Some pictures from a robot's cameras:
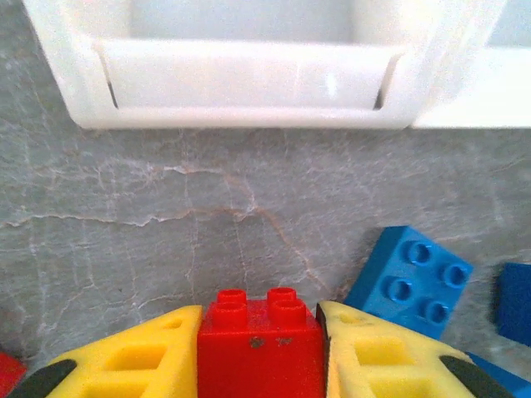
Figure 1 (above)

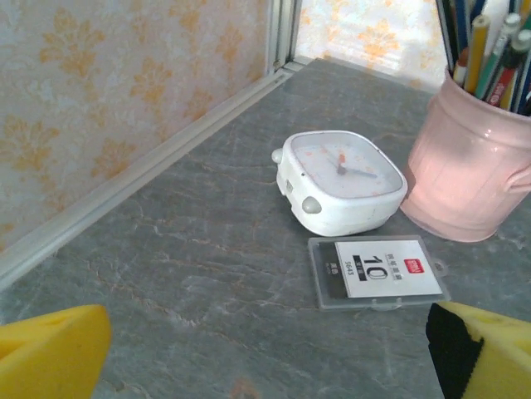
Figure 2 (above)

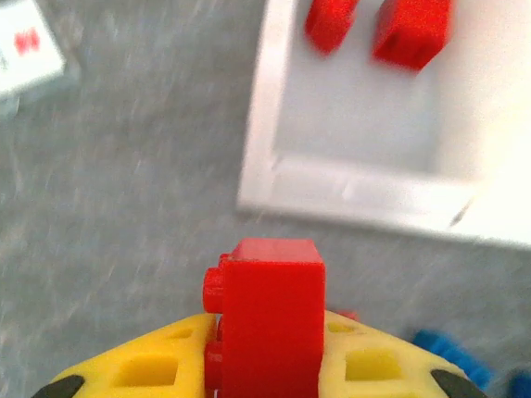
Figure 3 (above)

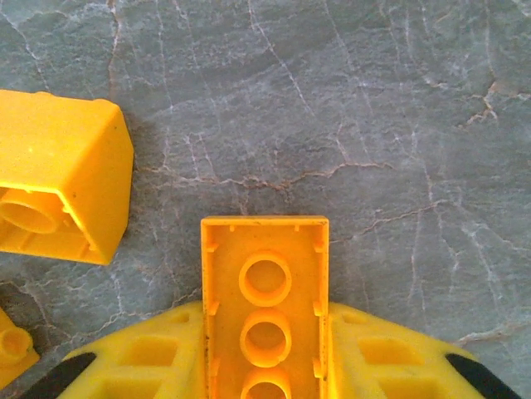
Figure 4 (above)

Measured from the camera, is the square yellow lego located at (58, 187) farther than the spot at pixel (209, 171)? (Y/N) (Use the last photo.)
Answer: N.
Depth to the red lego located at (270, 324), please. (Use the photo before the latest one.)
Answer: 6.9 cm.
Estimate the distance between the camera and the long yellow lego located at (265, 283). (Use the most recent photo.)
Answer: 8.6 cm.
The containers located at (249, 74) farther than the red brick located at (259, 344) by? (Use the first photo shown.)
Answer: 2.8 cm.
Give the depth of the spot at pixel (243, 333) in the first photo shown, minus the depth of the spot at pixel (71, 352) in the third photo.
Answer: -9.5 cm.
